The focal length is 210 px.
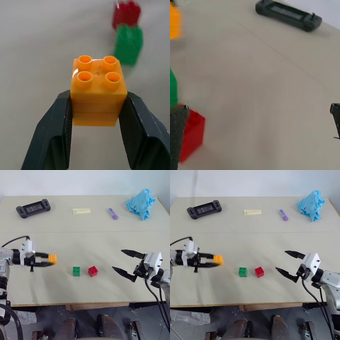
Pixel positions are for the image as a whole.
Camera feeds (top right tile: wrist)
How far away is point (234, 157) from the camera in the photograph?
20.7 cm

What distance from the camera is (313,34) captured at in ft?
2.102

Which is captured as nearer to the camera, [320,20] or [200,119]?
[200,119]

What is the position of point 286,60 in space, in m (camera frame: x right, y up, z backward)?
(0.064, 0.048, -0.432)

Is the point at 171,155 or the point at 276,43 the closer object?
the point at 171,155

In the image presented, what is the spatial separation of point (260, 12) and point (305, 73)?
33.7 centimetres

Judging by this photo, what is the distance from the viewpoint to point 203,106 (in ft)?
0.853

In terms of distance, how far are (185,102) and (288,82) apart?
0.178 meters

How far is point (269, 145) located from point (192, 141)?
0.086m

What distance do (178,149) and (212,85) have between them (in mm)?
218

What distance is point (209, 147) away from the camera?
0.692ft

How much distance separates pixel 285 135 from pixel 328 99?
131 mm

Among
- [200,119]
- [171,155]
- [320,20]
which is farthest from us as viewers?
[320,20]

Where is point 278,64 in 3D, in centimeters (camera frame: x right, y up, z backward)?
(4.5, 4.0, -41.1)

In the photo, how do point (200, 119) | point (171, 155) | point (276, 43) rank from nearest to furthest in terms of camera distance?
point (171, 155), point (200, 119), point (276, 43)

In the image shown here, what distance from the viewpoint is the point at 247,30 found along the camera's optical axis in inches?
20.81

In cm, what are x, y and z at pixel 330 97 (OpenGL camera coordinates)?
(12.5, -2.0, -35.0)

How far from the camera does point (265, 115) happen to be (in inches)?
10.68

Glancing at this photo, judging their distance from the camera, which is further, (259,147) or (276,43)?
(276,43)

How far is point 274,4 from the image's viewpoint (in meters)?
0.695

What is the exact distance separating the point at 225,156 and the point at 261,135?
5.3 cm

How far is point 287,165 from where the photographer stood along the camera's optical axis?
0.211 metres

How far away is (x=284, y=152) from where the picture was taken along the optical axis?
0.742 ft
